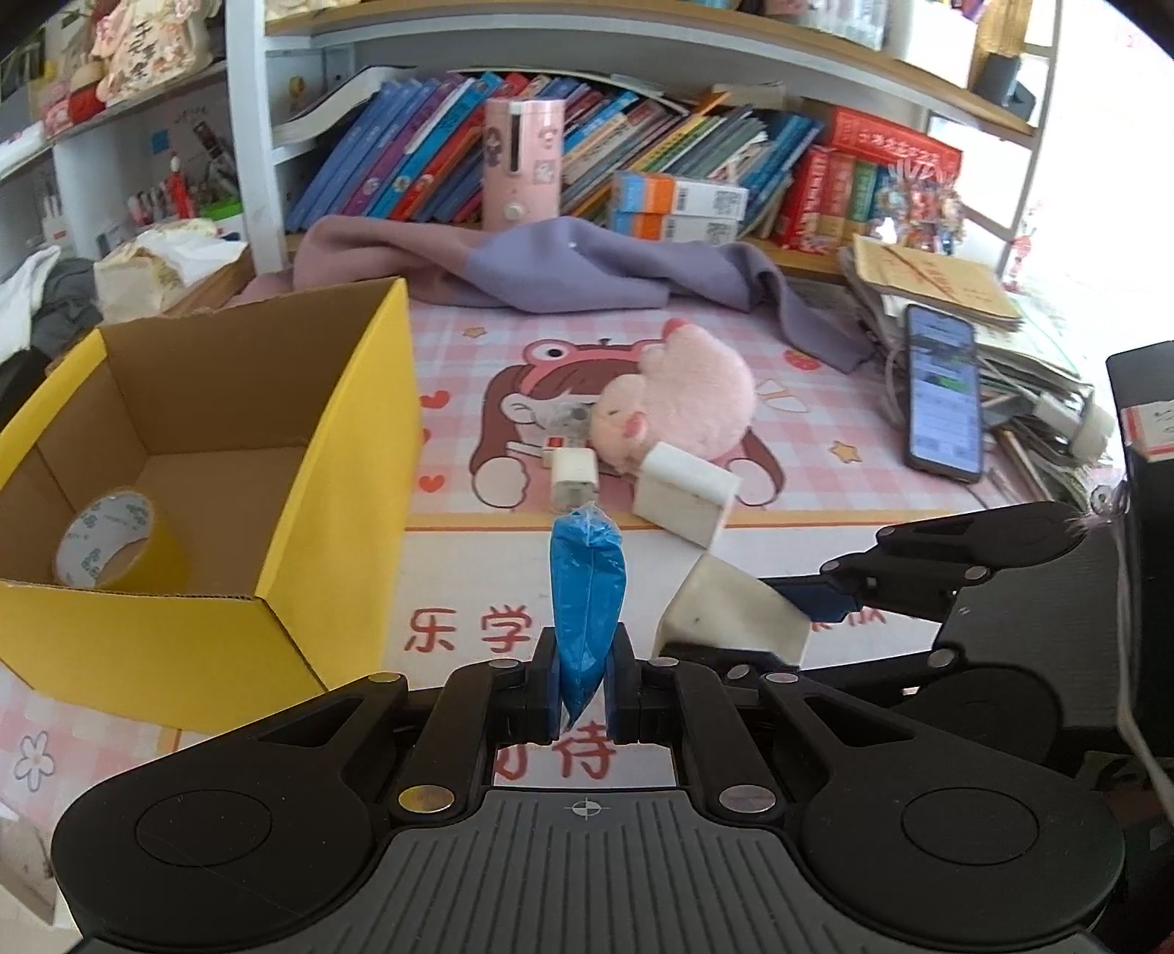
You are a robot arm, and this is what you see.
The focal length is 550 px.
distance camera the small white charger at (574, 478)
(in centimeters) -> approximately 30.5 cm
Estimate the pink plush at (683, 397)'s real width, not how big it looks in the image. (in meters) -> approximately 0.074 m
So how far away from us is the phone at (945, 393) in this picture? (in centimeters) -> approximately 38.6 cm
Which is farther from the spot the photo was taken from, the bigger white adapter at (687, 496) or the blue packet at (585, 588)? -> the bigger white adapter
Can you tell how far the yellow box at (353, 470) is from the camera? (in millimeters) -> approximately 208 mm
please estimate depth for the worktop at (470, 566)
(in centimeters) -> approximately 28.8 cm
